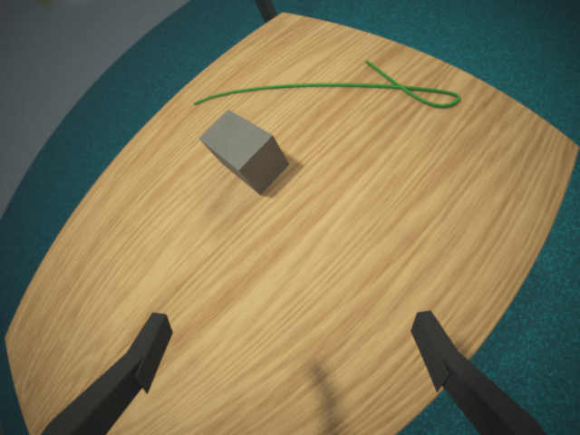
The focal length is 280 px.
<question>I'd like the distance from the camera to the block located at 246,150. [metres]</question>
<answer>0.236</answer>
<question>how far away is the point at 276,312 from the camera in this shot
[metres]</question>
<answer>0.224</answer>
<question>Compared with the point at 549,282, is the point at 474,134 farther from the camera? (yes/no)</question>
<answer>no</answer>
<question>depth from camera for the point at 169,391
[metres]</question>
<answer>0.220</answer>
<question>Need depth of the point at 375,298 from the camera. [metres]</question>
<answer>0.204</answer>
